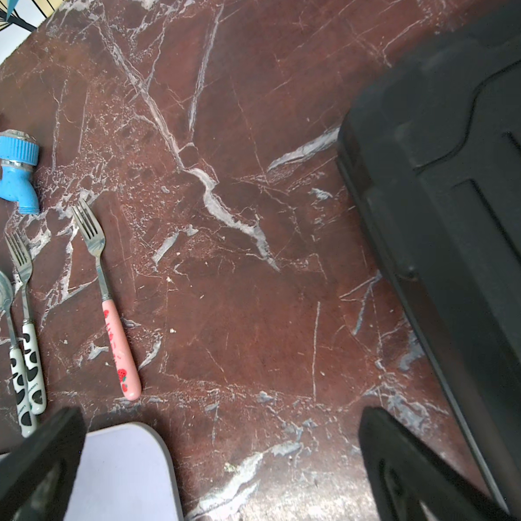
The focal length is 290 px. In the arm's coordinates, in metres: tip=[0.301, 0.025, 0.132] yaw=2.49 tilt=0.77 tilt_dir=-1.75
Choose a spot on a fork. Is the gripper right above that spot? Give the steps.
Fork: at (84, 217)
Going straight down, the gripper lands at: (291, 368)
Offset right in the picture ≈ -0.202 m
Offset up in the picture ≈ 0.125 m
Picture right, in the arm's axes = (cos(yaw), sin(yaw)) = (cos(2.49), sin(2.49)) = (-0.795, 0.606)
Picture up, in the arm's axes = (-sin(yaw), cos(yaw)) = (-0.606, -0.795)
Move = offset right × picture right + offset up × picture up = -0.202 × (-0.795, 0.606) + 0.125 × (-0.606, -0.795) = (0.085, -0.222) m
New position = tip + move = (0.301, 0.025) + (0.085, -0.222) = (0.386, -0.197) m
Length of the move = √(0.085² + (-0.222)²) = 0.238 m
Lined up (within 0.02 m)? 0.238 ≥ 0.02, so no
